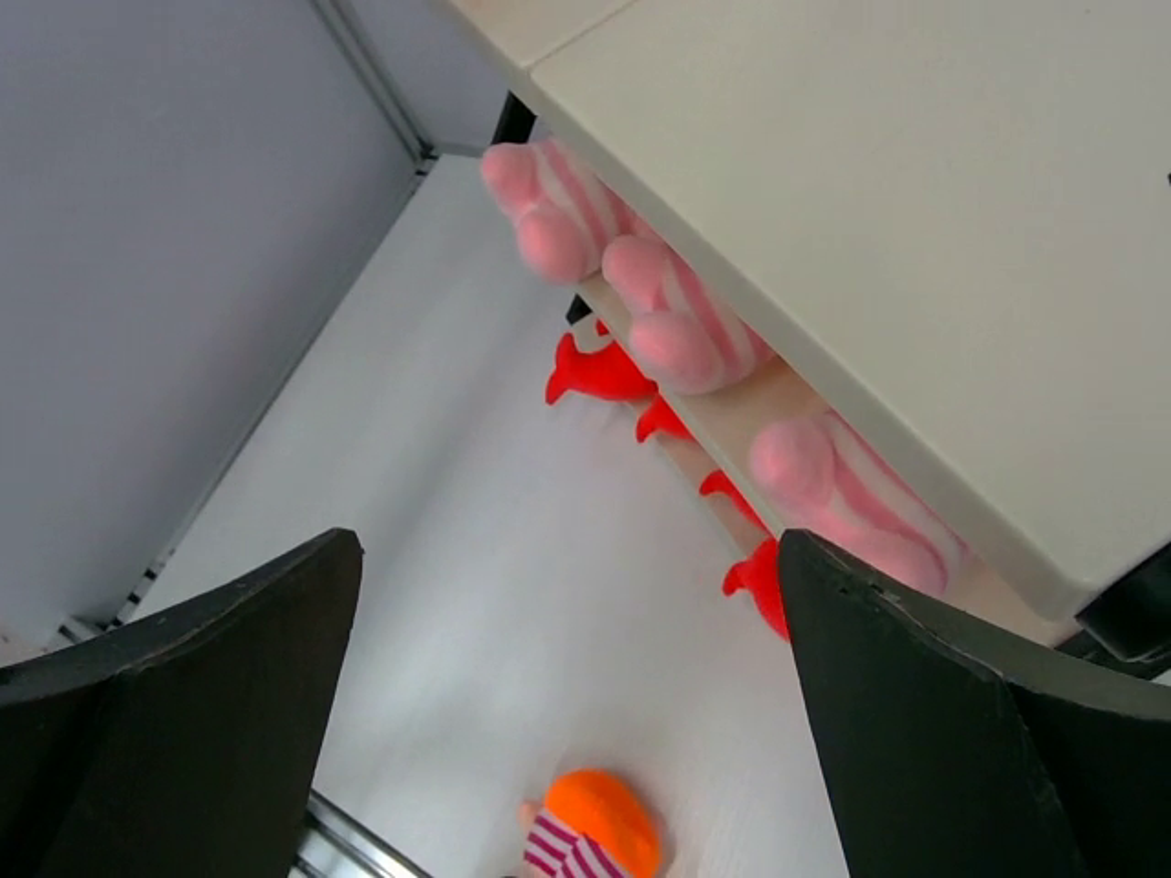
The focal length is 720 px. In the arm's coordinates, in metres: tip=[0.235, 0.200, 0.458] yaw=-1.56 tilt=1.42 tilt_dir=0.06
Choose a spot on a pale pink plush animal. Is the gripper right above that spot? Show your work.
Pale pink plush animal: pixel (568, 214)
Going straight down, the gripper lands at: (752, 773)
Gap right in the image ≈ -0.048 m
Gap up in the image ≈ 0.271 m
Image right, in the arm's axes = (cos(yaw), sin(yaw)) = (cos(-1.56), sin(-1.56)) = (0.011, -1.000)
Image up, in the arm's axes = (-sin(yaw), cos(yaw)) = (1.000, 0.011)
Move = gap right × image right + gap up × image up = -0.048 × (0.011, -1.000) + 0.271 × (1.000, 0.011) = (0.270, 0.051) m
Target = tip + move = (0.235, 0.200) + (0.270, 0.051) = (0.505, 0.251) m
Length of the move = √(0.270² + 0.051²) = 0.275 m
Lined up (within 0.02 m)? 0.275 ≥ 0.02, so no
